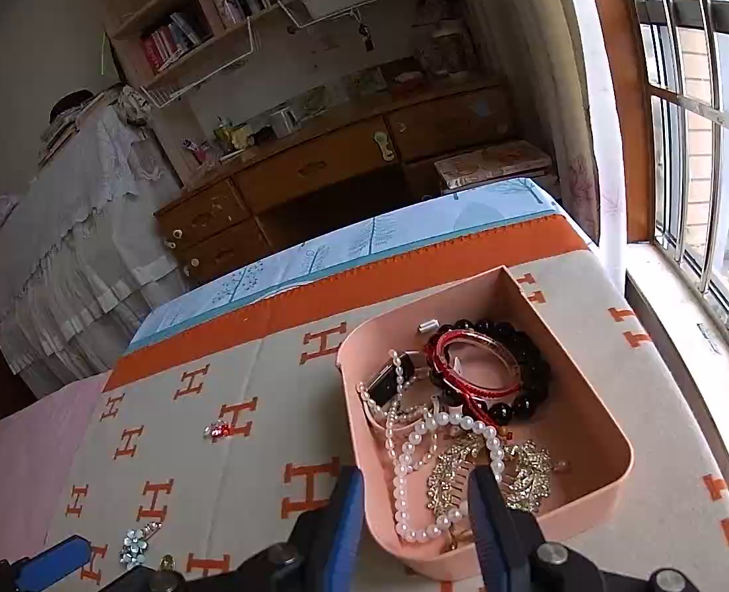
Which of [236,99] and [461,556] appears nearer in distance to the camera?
[461,556]

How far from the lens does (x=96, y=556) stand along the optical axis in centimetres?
27.2

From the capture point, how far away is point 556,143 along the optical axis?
67.5 cm

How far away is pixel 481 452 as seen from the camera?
21.1 cm

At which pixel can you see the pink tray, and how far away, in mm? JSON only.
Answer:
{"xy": [605, 438], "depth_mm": 167}

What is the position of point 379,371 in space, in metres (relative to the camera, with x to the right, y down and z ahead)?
(0.010, 0.052, 0.278)

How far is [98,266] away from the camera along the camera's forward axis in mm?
1305

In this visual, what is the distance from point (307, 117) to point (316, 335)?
4.493 ft

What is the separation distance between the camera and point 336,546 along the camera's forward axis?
74 mm

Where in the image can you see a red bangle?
(476, 359)

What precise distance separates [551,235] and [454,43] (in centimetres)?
101.8

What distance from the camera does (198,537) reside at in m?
0.250

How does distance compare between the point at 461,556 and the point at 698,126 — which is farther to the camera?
the point at 698,126

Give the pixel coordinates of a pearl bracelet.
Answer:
(413, 478)

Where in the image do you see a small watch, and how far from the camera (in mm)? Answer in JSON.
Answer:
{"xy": [383, 389], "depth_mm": 271}

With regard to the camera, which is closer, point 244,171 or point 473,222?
point 473,222

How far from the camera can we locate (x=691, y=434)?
16.6 cm

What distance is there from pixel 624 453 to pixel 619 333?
128 millimetres

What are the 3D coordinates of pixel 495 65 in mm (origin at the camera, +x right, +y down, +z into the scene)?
(361, -720, 1040)

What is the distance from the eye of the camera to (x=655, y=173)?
0.723 metres

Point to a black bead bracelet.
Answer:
(529, 372)

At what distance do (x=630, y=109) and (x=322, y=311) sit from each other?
78.0 cm
